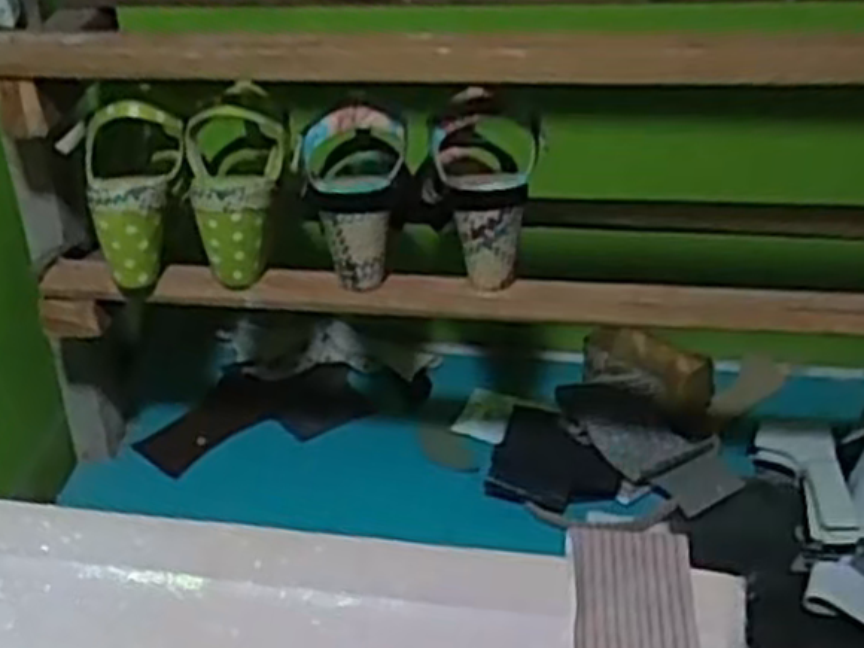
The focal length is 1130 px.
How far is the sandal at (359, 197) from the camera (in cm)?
85.6
